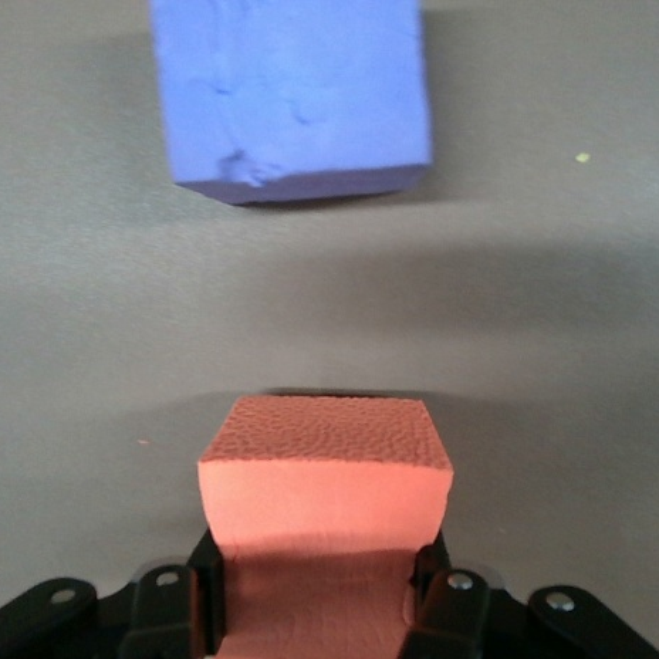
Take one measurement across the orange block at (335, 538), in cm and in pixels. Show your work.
Real span ≈ 5.2 cm
Edge pixels: (215, 538), (432, 538)
Span in the image = 432 − 215 = 217 px
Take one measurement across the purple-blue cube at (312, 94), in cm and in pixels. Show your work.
Real span ≈ 6.0 cm
Edge pixels: (163, 104), (425, 87)
Span in the image = √((425 − 163)² + (104 − 87)²) = 263 px
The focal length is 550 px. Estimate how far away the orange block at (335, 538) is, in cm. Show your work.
Depth = focal length × real span ÷ span in the image = 550 × 5.2 ÷ 217 = 13.2 cm
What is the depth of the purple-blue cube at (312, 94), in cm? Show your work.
Depth = focal length × real span ÷ span in the image = 550 × 6.0 ÷ 263 = 12.5 cm
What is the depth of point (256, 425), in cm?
15.4
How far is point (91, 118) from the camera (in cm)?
18.1
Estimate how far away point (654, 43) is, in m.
0.179
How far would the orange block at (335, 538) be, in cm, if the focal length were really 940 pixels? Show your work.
Depth = focal length × real span ÷ span in the image = 940 × 5.2 ÷ 217 = 22.5 cm
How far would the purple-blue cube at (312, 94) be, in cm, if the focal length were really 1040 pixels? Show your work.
Depth = focal length × real span ÷ span in the image = 1040 × 6.0 ÷ 263 = 23.7 cm
